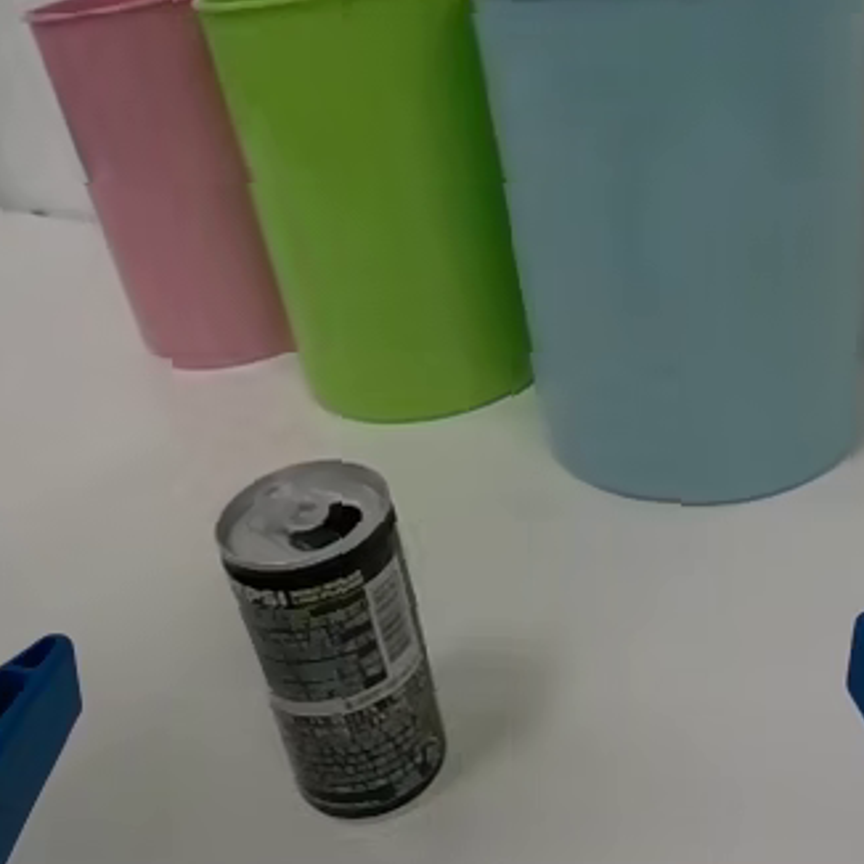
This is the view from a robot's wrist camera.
breadth of the can = 48 millimeters.
length estimate for the can = 113 millimeters.
the can depth (from camera) = 290 millimeters.
depth at the light blue bin = 382 millimeters.
